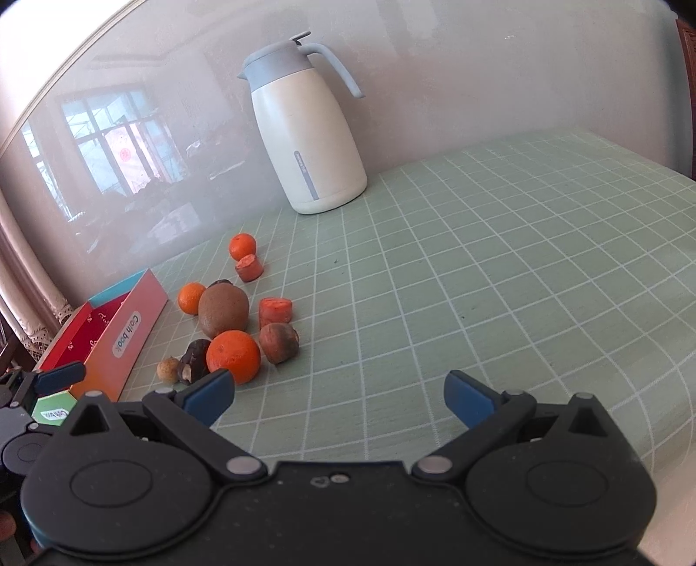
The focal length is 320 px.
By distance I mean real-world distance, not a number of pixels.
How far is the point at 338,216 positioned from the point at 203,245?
0.947 ft

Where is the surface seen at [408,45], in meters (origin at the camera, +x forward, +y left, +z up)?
(0.421, -0.115, 0.426)

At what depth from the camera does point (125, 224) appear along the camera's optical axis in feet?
1.961

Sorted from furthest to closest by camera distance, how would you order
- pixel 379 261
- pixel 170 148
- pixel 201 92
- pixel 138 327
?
pixel 170 148
pixel 201 92
pixel 138 327
pixel 379 261

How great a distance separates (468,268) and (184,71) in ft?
1.894

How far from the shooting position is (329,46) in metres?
0.425

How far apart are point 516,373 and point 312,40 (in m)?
0.558

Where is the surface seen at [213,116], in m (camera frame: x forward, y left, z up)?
(0.491, 0.230, 0.324)

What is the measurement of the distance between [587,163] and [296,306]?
43.1cm

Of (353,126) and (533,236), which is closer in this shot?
(533,236)

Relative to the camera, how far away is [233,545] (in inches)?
1.41

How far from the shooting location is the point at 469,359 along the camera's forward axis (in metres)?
0.187

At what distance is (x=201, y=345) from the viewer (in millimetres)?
248

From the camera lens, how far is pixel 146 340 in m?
0.366

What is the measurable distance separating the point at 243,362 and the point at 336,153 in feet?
1.080

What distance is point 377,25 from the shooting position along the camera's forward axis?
1.318 feet

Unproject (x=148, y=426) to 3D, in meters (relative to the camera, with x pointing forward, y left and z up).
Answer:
(0.074, 0.054, -0.036)

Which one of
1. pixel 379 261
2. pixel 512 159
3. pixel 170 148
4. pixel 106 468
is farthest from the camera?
pixel 170 148

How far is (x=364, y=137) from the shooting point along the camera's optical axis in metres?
0.518

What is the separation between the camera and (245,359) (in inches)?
8.86

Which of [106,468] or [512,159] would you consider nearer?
[106,468]

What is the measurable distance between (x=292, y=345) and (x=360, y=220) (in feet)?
0.728

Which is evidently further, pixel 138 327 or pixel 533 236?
pixel 138 327
